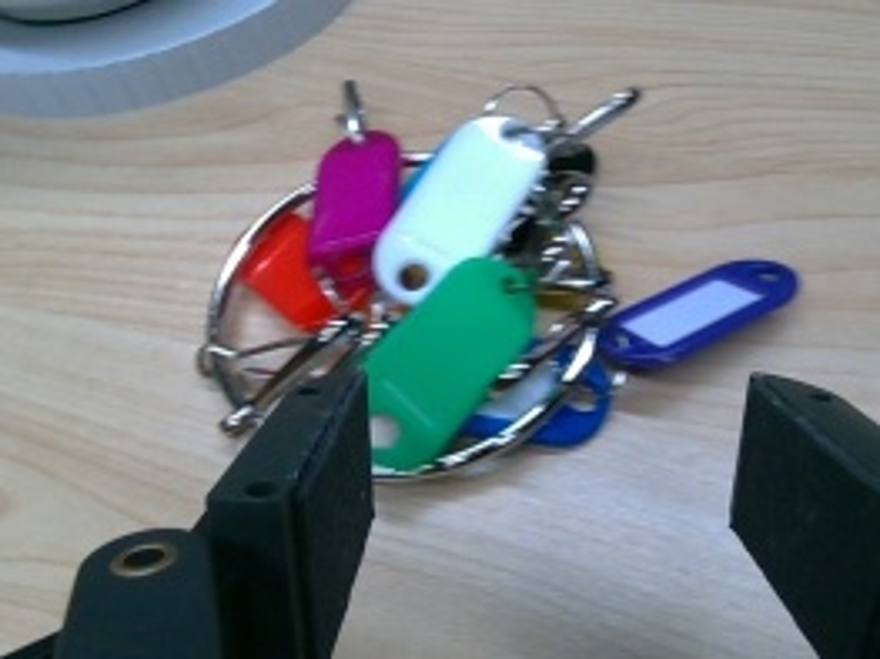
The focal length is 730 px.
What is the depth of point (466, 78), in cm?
21.2
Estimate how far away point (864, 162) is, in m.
0.184
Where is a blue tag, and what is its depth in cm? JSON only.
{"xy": [660, 329], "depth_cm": 14.9}
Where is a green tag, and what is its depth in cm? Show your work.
Position in the image: (440, 359)
Edge pixels: (395, 325), (484, 396)
Span in pixels = √((484 − 395)² + (396 − 325)²) = 114 px
True span ≈ 2.1 cm
Distance = focal length × true span ÷ span in pixels = 730 × 2.1 ÷ 114 = 13.4 cm
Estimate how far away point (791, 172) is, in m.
0.184
